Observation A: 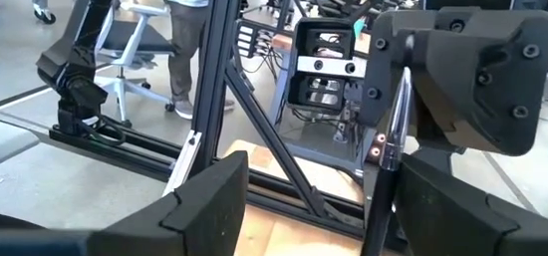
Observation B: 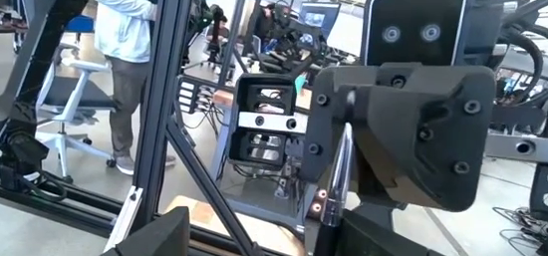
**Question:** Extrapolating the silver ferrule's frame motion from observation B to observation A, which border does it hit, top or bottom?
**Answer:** top

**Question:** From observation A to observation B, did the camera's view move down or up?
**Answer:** up

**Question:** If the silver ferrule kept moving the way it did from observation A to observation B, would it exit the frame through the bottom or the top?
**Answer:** the bottom

